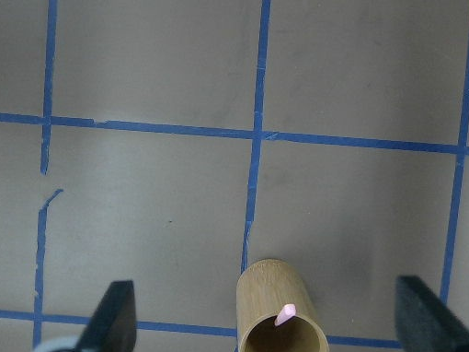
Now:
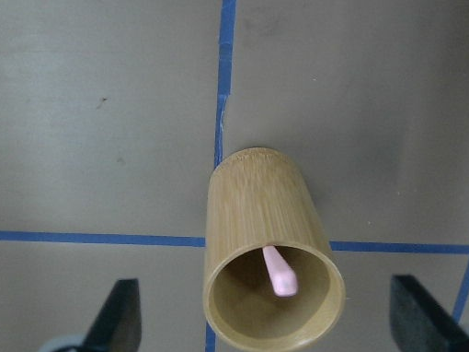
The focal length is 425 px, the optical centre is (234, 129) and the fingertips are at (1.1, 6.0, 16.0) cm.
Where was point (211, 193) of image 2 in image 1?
[239, 288]
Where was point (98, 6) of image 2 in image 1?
[174, 163]
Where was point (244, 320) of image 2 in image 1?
out of view
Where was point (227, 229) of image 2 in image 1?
[254, 306]
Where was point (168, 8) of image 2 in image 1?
[216, 165]
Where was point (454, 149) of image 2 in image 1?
[408, 265]
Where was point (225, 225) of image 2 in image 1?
[252, 305]
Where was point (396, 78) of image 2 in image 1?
[363, 214]
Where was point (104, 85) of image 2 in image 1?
[171, 212]
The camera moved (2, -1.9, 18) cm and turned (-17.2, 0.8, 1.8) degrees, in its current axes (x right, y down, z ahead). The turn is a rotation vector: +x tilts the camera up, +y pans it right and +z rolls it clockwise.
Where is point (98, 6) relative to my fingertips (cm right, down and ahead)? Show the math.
In image 1: (174, 163)
Lens distortion: small
With the camera's turn undone = (174, 163) rotated by (17.2, -0.8, -1.8) degrees = (166, 36)
Parallax in x = 166 - 98 = 68 px
Pixels from centre = 166 - 234 = -68 px
Depth = (focal length * move right - pixels from centre * move ahead) / parallax = (425 * 2 - (-68) * 18) / 68 = (850 - (-1224)) / 68 = 2074 / 68 = 30.5 cm
Right of the camera = (x - centre x) * depth / focal length = (98 - 234) * 30.5 / 425 = -9.8 cm
Down from the camera = (y - centre y) * depth / focal length = (6 - 129) * 30.5 / 425 = -8.8 cm
Offset = (right, down, depth) - fingertips = (-9.8, -8.8, 30.5) - (1.1, 6.0, 16.0) = (-10.9, -14.8, 14.5) cm
If I closed now, would that point be between the fingertips? no
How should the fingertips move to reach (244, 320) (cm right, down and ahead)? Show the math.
In image 1: out of view, so can't triangulate
Depth by eye ~ 27.3 cm
Right of the camera = (x - centre x) * depth / focal length = (244 - 234) * 27.3 / 425 = 0.6 cm
Down from the camera = (y - centre y) * depth / focal length = (320 - 129) * 27.3 / 425 = 12.3 cm
Offset = (right, down, depth) - fingertips = (0.6, 12.3, 27.3) - (1.1, 6.0, 16.0) = (-0.5, 6.3, 11.3) cm
If I closed now, would that point be between the fingertips? no
